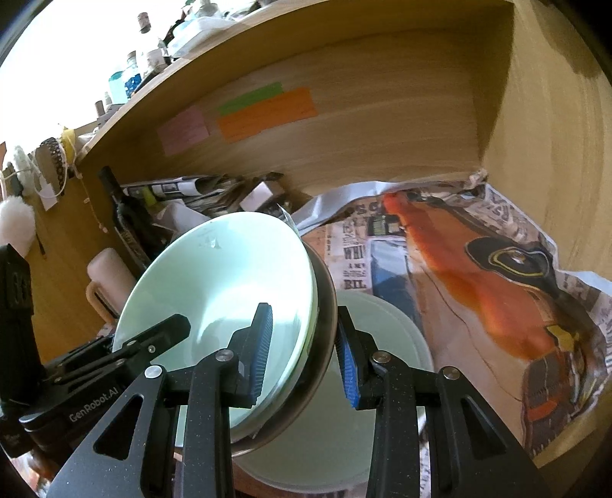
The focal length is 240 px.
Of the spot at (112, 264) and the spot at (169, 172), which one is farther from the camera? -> I'd go with the spot at (169, 172).
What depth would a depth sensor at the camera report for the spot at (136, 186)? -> About 15.8 in from the camera.
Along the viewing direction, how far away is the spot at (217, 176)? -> About 19.0 in.
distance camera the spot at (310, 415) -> It's roughly 6.6 in from the lens.
